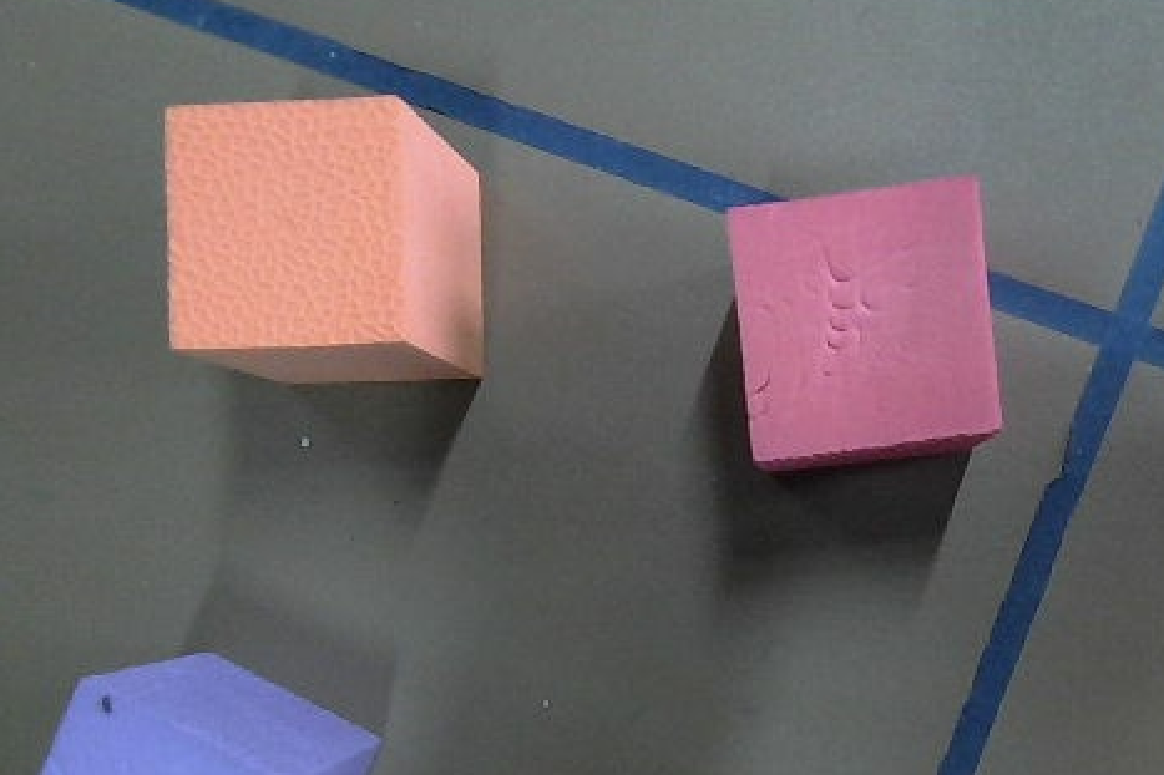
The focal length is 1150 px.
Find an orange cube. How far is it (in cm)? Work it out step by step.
Pixel: (322, 218)
Endpoints: (170, 244), (479, 236)
Size in the image = sqrt((479 - 170)**2 + (244 - 236)**2) = 309 px
Actual size ~ 8.1 cm
Depth = focal length * actual size / size in the image = 1150 * 8.1 / 309 = 30.1 cm
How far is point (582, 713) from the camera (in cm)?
33.9
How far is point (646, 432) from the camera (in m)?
0.336
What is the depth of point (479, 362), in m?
0.335
